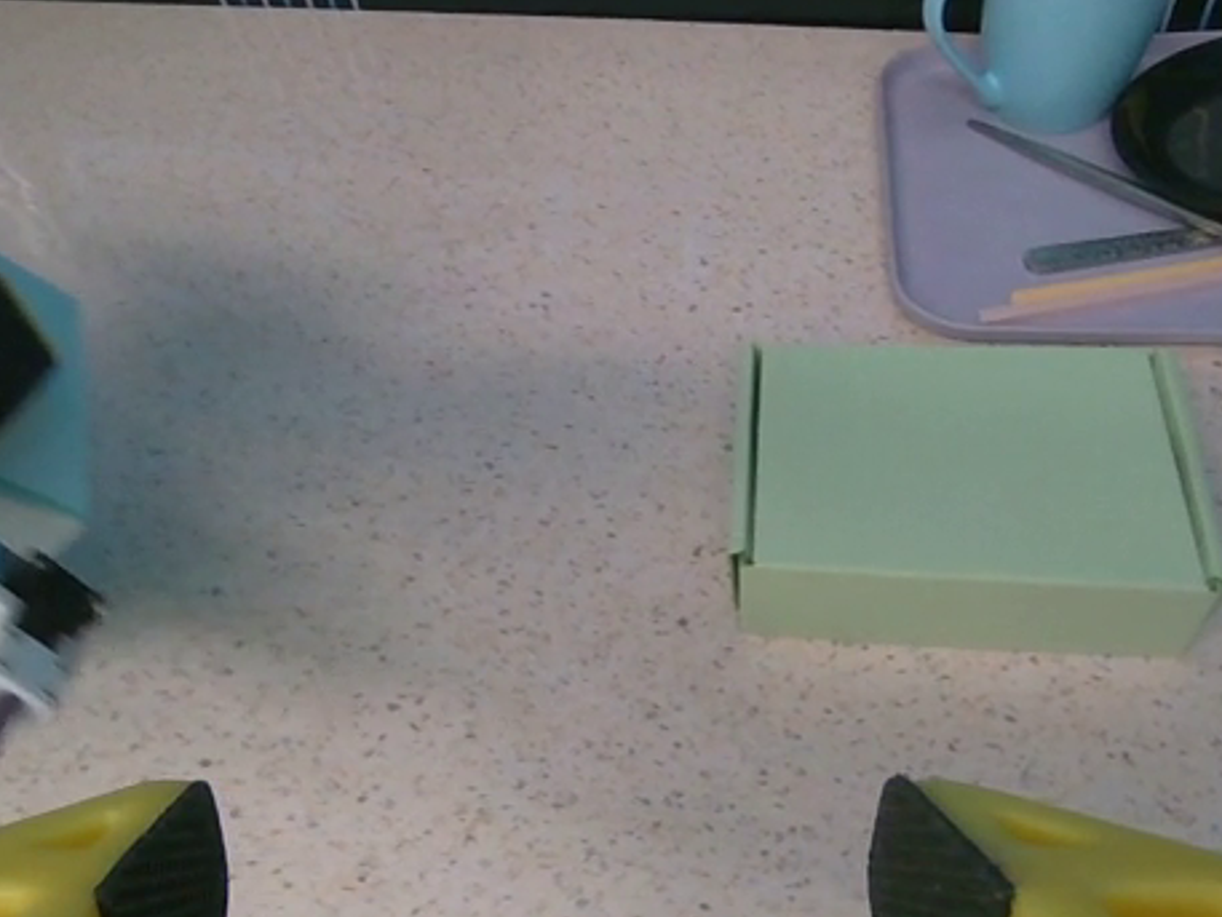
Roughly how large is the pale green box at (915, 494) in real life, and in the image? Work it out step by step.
True span ~ 15.2 cm
Edge pixels: (737, 490), (1212, 503)
Apparent span = sqrt((1212 - 737)**2 + (503 - 490)**2) = 475 px
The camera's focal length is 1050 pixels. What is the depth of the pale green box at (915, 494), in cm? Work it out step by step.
Depth = focal length * true span / apparent span = 1050 * 15.2 / 475 = 33.6 cm
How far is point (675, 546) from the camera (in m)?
0.407
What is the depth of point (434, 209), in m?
0.568
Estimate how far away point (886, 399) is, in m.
0.383
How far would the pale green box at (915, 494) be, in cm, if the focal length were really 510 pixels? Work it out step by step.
Depth = focal length * true span / apparent span = 510 * 15.2 / 475 = 16.3 cm
